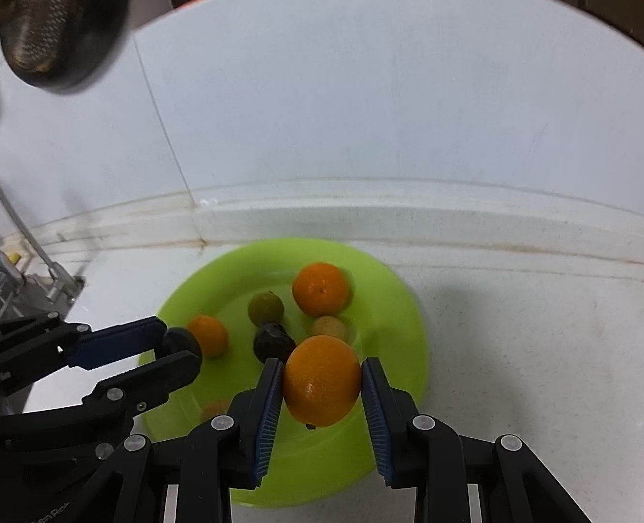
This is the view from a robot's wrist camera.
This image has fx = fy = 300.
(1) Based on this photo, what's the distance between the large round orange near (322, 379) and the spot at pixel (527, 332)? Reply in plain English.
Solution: Just about 188 millimetres.
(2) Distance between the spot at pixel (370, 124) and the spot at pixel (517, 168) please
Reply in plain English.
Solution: Looks like 133 millimetres.
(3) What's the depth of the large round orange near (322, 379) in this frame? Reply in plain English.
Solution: Depth: 103 millimetres.
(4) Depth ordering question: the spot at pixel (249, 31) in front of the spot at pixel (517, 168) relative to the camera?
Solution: yes
